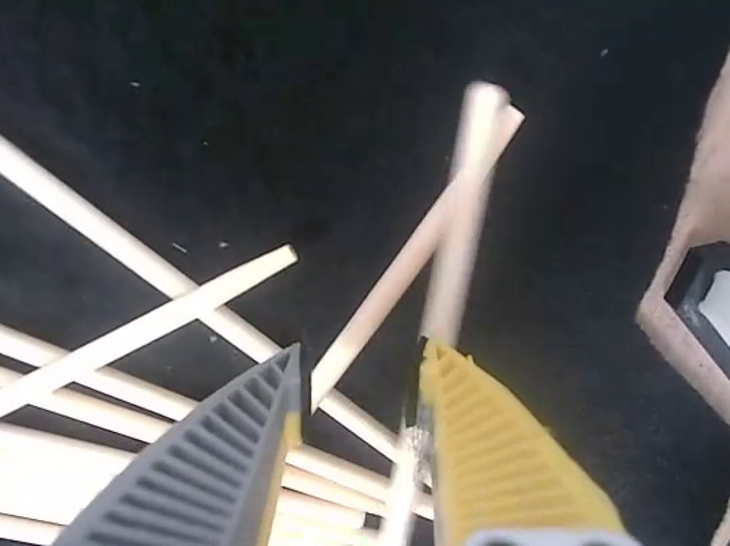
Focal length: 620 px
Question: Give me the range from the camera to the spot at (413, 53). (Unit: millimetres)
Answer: 132 mm

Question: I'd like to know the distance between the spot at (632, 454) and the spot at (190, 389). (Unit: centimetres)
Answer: 11.5 cm

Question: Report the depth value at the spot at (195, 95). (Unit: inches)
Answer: 5.4 in

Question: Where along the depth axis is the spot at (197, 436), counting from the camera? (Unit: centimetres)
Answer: 10.0 cm

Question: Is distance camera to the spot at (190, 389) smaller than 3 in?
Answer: no

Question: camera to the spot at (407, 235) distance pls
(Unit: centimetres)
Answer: 14.5 cm

